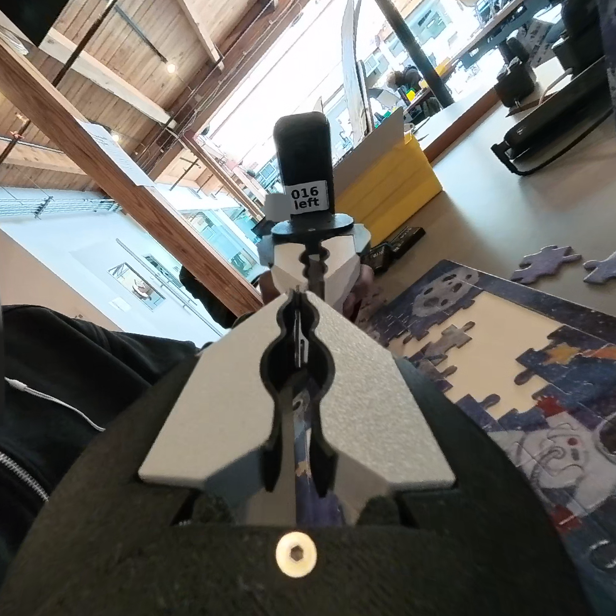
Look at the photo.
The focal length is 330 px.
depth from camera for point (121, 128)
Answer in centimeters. 481.1 cm
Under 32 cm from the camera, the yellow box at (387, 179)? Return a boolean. false
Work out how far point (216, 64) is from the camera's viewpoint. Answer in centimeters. 513.2 cm
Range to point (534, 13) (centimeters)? 195.1 cm
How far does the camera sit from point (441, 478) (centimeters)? 6.4 cm
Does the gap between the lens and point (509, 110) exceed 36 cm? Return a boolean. true
